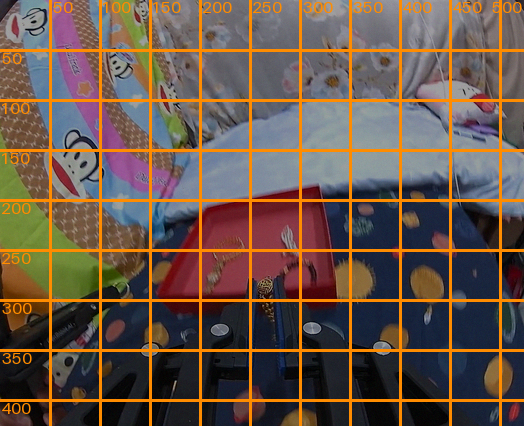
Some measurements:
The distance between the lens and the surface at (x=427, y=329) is 6.9 in.
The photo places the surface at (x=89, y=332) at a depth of 11.8 in.
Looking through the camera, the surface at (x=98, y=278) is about 14.4 in away.
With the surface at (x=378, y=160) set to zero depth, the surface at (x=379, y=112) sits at 15.5 in.
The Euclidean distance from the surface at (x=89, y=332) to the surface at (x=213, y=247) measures 12.6 in.
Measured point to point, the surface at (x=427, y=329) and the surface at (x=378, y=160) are 16.2 in apart.
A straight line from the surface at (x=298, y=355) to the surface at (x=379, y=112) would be 43.5 in long.
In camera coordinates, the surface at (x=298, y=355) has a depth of 2.4 in.
